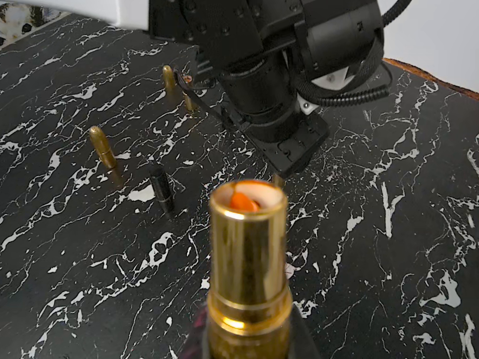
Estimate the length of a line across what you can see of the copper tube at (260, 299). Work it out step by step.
Real span ≈ 1.7 cm
Opposite edges: (207, 299), (291, 299)
Apparent span = 291 − 207 = 84 px
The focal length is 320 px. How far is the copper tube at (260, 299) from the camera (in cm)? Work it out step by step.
Depth = focal length × real span ÷ apparent span = 320 × 1.7 ÷ 84 = 6.5 cm
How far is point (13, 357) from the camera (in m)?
0.320
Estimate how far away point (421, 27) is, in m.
0.578
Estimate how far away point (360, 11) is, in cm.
21.2
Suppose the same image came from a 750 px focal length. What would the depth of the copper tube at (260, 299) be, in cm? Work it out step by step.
Depth = focal length × real span ÷ apparent span = 750 × 1.7 ÷ 84 = 15.2 cm
